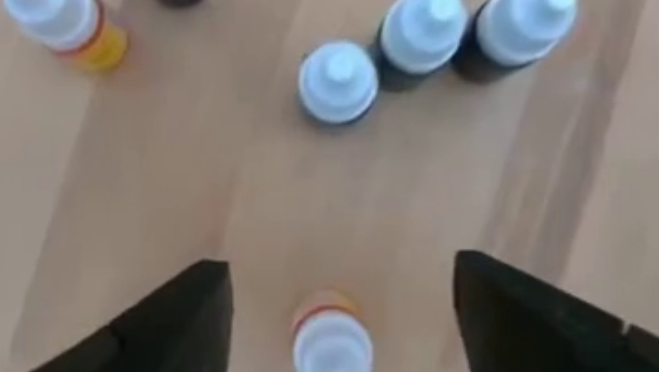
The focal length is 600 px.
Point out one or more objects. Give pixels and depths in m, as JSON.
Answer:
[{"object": "small white-capped bottle", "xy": [330, 349], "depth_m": 0.125}]

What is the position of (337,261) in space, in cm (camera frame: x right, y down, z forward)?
(0.2, 2.1, 16.5)

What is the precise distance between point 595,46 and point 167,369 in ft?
0.499

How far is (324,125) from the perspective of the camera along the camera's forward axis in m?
0.165

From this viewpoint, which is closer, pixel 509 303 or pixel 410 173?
pixel 509 303

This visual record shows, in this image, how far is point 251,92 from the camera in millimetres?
164

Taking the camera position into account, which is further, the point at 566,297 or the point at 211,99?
the point at 211,99

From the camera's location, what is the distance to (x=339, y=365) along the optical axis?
0.124 meters

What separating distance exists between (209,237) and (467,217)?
0.071m

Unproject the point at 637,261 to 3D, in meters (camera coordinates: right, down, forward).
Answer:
(0.085, 0.021, 0.171)

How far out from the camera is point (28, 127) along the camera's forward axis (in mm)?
159

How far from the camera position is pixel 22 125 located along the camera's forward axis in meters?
0.159

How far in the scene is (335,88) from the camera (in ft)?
0.404

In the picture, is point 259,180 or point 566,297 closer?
point 566,297

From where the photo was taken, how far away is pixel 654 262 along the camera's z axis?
171 millimetres

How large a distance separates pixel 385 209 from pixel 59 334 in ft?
0.315

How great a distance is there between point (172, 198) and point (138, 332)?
9.4 centimetres

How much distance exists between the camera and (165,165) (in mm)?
162
